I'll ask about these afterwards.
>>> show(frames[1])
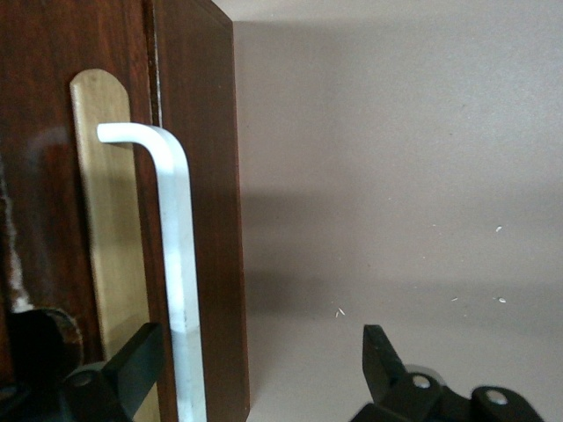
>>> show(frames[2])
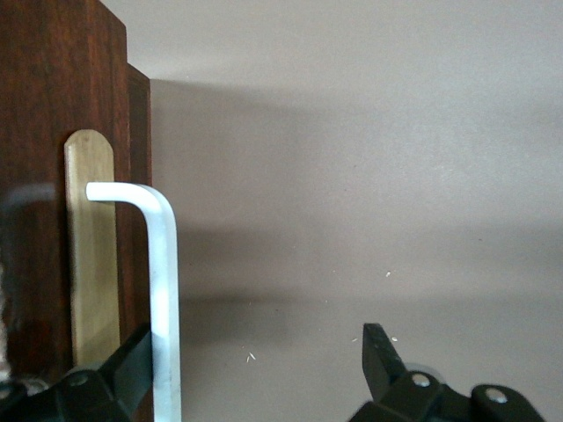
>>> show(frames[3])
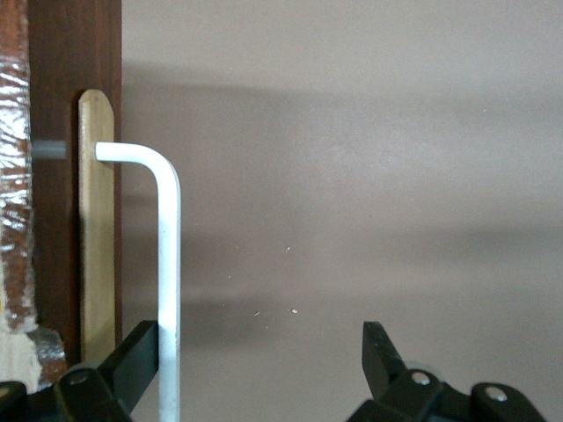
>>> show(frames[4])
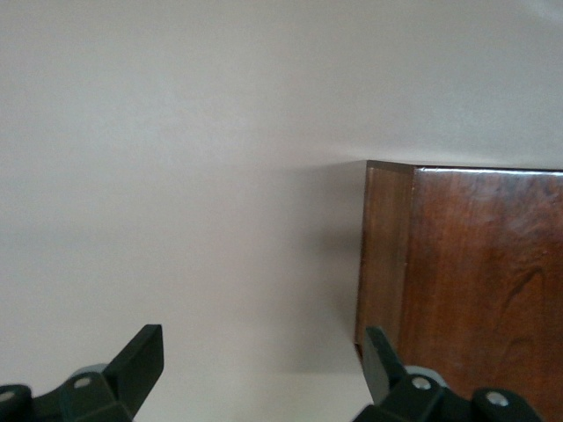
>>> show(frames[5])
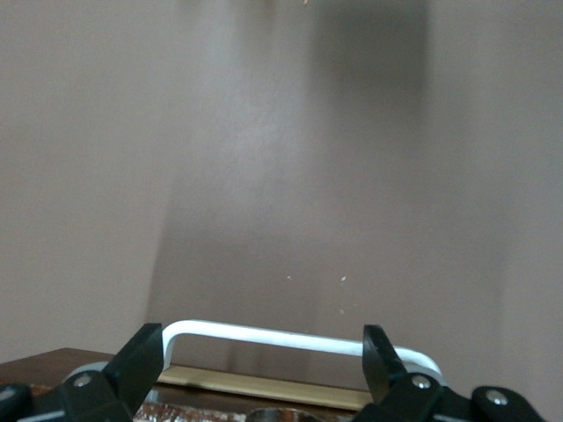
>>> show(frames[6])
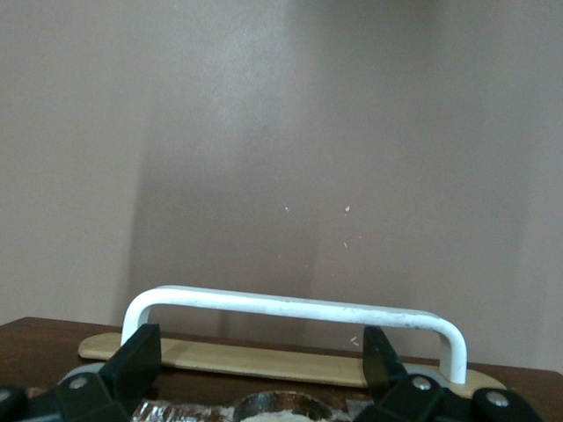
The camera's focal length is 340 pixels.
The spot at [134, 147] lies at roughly 31.3 cm from the camera.
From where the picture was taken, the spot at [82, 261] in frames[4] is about 60.5 cm away.
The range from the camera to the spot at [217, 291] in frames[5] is 34.9 cm.
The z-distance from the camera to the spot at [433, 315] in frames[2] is 27.7 cm.
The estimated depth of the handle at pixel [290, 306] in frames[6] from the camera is 15.1 cm.
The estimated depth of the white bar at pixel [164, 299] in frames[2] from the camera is 13.6 cm.
